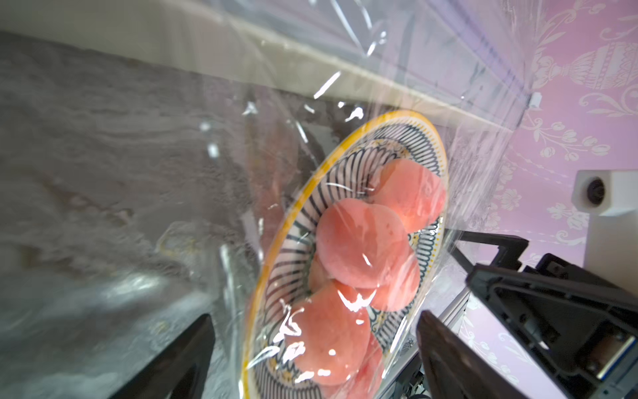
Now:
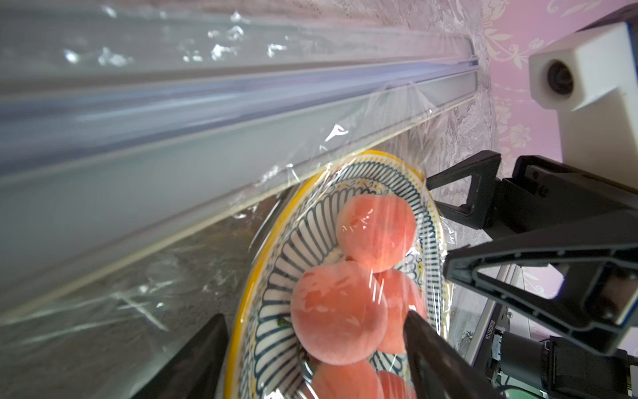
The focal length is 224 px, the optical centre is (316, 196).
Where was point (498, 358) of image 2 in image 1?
[424, 372]
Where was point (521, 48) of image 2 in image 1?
[544, 124]
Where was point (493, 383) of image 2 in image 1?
[412, 391]
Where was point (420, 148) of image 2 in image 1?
hidden
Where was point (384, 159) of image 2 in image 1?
[433, 144]
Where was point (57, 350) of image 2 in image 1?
[131, 149]
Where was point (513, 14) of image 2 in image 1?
[550, 91]
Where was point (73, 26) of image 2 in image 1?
out of view
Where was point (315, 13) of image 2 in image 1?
out of view
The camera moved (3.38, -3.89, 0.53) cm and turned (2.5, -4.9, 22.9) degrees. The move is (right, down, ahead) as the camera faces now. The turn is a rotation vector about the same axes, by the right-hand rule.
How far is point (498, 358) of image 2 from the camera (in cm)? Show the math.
Same point in image 1: (424, 372)
Lens distortion: small, but non-square pixels can throw off triangulation
Estimated depth: about 36.3 cm
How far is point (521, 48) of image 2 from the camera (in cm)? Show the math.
Same point in image 1: (544, 124)
Lens distortion: small, but non-square pixels can throw off triangulation
Estimated depth: about 47.8 cm
